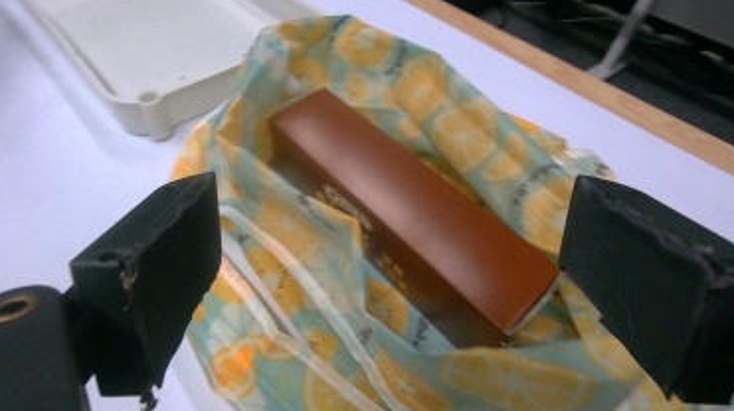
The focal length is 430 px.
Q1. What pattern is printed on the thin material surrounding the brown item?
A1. The material is printed with yellow and orange citrus fruit on a pale blue-green background.

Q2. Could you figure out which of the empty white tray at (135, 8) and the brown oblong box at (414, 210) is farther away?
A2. empty white tray

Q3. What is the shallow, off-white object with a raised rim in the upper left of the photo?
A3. A plastic tray

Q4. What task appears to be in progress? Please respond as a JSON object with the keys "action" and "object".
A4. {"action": "placing into or removing from a bag", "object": "brown box"}

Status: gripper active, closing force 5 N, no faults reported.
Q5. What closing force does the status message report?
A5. The status message reports a closing force of 5 N.

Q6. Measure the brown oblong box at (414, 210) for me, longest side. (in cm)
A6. 18.1

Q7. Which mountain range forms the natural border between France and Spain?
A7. The Pyrenees form the natural border between France and Spain.

